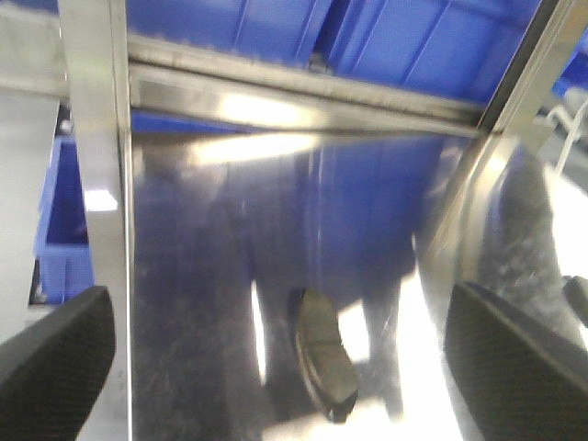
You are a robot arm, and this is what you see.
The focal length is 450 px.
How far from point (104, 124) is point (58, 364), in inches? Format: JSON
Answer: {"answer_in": 20.1}
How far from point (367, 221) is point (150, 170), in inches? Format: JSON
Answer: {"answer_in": 10.0}
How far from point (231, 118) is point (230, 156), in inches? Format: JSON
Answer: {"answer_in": 3.1}
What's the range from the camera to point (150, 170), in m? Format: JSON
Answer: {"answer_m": 0.516}
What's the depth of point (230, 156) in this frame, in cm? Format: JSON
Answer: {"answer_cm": 56.5}
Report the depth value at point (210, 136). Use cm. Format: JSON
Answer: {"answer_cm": 59.7}
